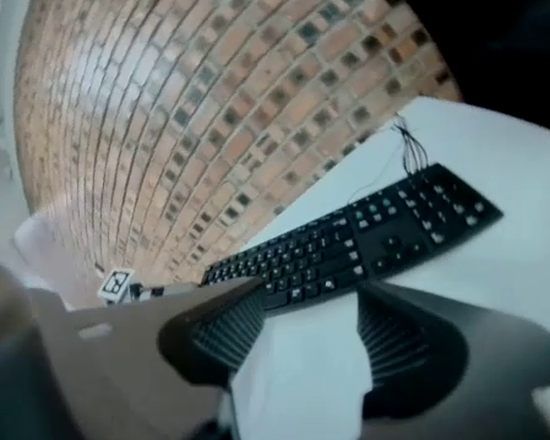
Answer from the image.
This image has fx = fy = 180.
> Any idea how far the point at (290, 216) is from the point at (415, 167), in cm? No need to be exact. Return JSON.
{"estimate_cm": 36}
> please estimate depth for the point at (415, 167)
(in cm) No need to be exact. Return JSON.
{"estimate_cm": 24}
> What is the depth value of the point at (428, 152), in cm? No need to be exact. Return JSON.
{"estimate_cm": 22}
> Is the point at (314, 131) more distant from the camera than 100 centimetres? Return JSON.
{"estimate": false}
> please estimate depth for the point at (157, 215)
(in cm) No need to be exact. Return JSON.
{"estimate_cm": 71}
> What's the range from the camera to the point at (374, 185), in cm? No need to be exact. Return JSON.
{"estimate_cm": 31}
